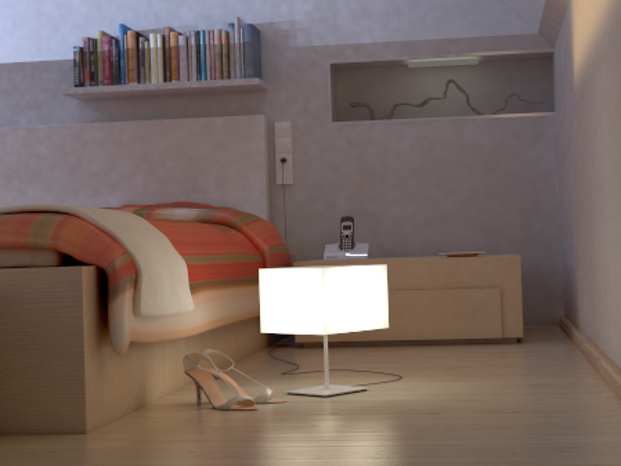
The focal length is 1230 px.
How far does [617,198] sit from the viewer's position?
302 centimetres

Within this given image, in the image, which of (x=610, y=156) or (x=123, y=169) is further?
(x=123, y=169)

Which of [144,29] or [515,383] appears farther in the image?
[144,29]

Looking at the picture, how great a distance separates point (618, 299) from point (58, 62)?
11.5 feet

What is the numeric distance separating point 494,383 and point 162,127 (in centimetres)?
275

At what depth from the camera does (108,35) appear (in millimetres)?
5687

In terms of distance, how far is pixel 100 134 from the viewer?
567cm

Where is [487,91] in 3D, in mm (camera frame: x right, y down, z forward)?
(841, -671, 5819)

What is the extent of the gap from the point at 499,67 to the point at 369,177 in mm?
854

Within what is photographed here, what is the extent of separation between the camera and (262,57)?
5672 mm

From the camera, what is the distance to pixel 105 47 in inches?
219

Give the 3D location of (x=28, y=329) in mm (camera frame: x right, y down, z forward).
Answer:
(-611, 209, 2659)

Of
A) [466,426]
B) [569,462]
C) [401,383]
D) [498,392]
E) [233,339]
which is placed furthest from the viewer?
[233,339]

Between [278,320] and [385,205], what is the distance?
2.47 m

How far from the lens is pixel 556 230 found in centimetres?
547

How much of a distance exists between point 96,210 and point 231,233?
152 cm

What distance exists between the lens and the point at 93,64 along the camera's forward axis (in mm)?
5580

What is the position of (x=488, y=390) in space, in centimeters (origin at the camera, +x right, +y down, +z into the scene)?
(46, 41, 316)

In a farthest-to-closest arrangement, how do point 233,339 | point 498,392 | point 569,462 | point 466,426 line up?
point 233,339 > point 498,392 > point 466,426 > point 569,462

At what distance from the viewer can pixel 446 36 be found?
218 inches

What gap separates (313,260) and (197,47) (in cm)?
115

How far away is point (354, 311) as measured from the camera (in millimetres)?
3159
